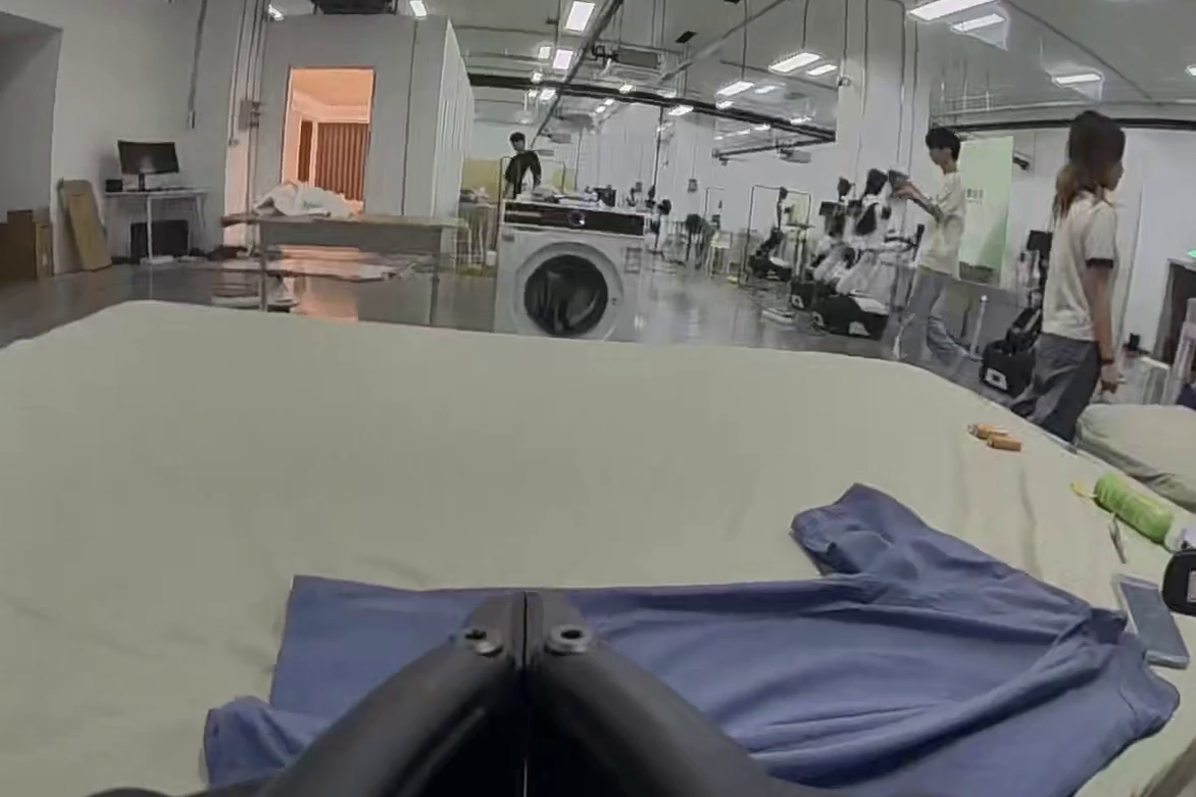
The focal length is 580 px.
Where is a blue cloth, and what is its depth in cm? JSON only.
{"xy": [912, 669], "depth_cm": 32.9}
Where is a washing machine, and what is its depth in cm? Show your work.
Location: (571, 261)
Edge pixels: (497, 265), (641, 276)
Apparent span = sqrt((641 - 497)^2 + (276 - 265)^2) = 144 px
True span: about 60.0 cm
Depth = focal length * true span / apparent span = 580 * 60.0 / 144 = 241.7 cm
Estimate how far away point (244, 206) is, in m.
6.585
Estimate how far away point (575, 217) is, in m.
2.298
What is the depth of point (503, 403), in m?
0.831
